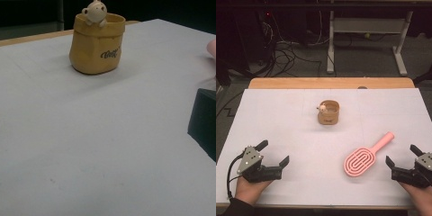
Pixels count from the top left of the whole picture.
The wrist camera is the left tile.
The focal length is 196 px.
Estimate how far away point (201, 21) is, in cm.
106.8
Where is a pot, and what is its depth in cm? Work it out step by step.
Location: (97, 43)
Edges: (73, 34), (122, 42)
Size in pixels = √((122 - 73)² + (42 - 34)²) = 50 px
Real size ≈ 7.5 cm
Depth = focal length × real size / size in pixels = 196 × 7.5 / 50 = 29.4 cm
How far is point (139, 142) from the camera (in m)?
0.197
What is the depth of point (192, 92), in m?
0.283
